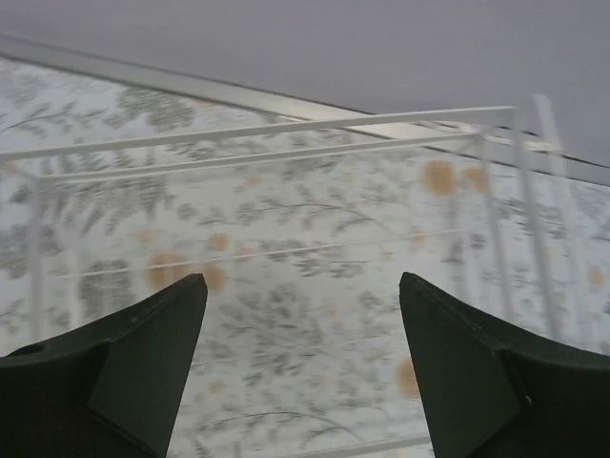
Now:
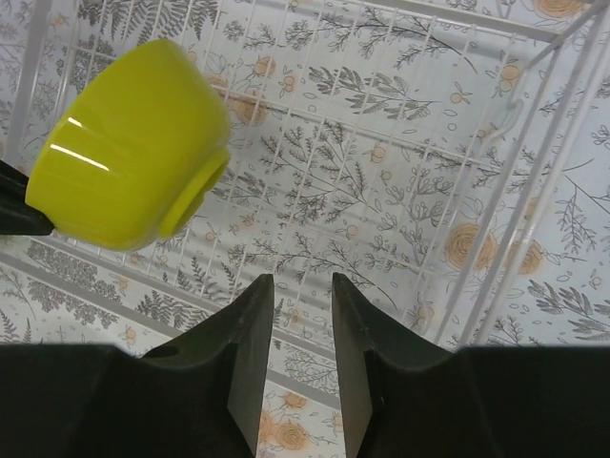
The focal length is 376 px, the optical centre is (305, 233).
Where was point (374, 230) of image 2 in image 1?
[339, 375]
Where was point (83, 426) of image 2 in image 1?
on the gripper
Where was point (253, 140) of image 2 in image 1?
[213, 309]
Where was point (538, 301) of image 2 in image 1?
hidden
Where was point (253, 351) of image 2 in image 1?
on the gripper
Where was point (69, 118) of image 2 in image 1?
moved
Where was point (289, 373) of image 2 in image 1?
out of view
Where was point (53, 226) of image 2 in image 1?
moved
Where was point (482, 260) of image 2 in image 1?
hidden
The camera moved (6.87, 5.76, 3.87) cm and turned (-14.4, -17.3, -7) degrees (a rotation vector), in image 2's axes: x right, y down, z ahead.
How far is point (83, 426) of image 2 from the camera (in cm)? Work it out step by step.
In image 1: it moves with the camera, so can't triangulate
Estimated depth ≈ 3.0 cm
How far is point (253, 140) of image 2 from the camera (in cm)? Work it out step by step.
In image 1: (213, 309)
Lens distortion: small
Without the rotation = (213, 309) rotated by (14.4, 17.3, 7) degrees = (327, 208)
Parallax in x = 327 - 253 = 74 px
Pixels from centre = 327 - 305 = 22 px
Depth = (focal length × move right - pixels from centre × move ahead) / parallax = (376 × 6.87 - 22 × 3.87) / 74 = (2583.12 - 85.14) / 74 = 2497.98 / 74 = 33.8 cm
